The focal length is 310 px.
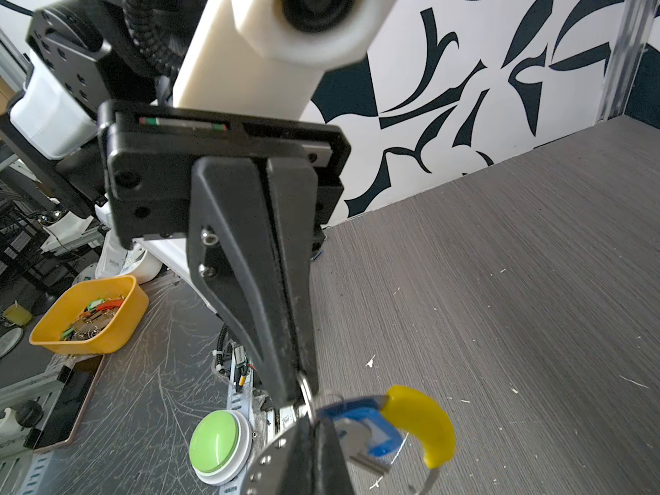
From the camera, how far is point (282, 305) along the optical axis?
101 mm

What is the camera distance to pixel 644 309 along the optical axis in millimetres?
407

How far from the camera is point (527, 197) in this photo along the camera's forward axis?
0.586 metres

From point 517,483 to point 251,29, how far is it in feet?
1.403

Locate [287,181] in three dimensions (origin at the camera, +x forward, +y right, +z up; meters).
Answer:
(0.116, -0.016, 0.023)

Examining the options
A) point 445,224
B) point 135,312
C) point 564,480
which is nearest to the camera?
point 564,480

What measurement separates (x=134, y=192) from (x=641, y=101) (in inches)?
35.52

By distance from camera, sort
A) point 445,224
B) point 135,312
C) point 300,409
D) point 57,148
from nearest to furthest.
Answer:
1. point 300,409
2. point 57,148
3. point 445,224
4. point 135,312

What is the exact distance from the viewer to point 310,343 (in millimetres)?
102

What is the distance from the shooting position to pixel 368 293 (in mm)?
546

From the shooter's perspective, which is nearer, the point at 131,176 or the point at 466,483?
the point at 131,176

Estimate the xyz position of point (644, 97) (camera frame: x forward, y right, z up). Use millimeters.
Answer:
(645, 602, 268)

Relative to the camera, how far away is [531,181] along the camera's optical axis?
2.002 ft

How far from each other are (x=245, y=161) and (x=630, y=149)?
29.59 inches

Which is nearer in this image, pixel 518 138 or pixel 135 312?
pixel 135 312

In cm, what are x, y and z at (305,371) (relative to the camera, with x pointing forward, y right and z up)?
(9.9, -0.8, -3.7)

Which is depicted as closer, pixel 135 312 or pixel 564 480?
pixel 564 480

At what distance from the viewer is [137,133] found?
0.099m

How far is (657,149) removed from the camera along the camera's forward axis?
574mm

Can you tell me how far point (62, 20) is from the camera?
0.576 ft

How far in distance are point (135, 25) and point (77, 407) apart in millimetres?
673

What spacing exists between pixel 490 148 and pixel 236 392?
70.4 centimetres

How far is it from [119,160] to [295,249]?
0.201ft
